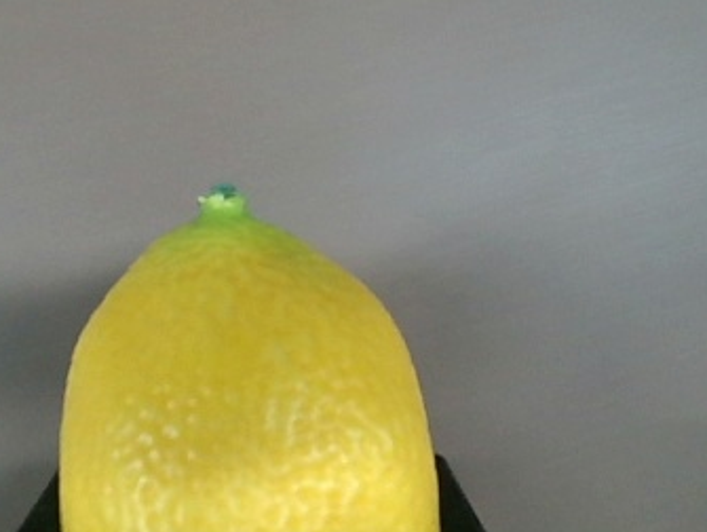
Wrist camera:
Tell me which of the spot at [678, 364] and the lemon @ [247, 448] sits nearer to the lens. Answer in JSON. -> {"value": "lemon @ [247, 448]"}
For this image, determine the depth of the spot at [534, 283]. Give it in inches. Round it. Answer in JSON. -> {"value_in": 8}
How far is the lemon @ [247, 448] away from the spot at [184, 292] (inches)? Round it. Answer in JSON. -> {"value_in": 1}
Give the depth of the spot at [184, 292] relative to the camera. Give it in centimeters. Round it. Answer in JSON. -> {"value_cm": 12}
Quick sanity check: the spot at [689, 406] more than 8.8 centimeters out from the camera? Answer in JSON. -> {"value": true}
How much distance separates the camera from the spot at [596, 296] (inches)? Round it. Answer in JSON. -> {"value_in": 8}
